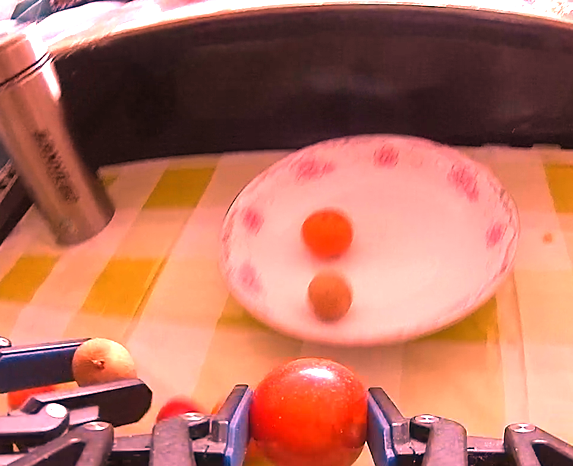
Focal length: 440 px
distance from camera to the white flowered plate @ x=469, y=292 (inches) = 9
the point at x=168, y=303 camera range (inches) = 11
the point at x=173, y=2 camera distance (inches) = 17
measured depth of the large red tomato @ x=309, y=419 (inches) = 4
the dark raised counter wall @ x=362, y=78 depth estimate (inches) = 13
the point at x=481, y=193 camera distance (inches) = 11
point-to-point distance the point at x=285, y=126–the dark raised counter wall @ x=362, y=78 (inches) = 3
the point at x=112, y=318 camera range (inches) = 11
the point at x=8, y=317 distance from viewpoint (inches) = 12
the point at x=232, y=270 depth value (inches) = 10
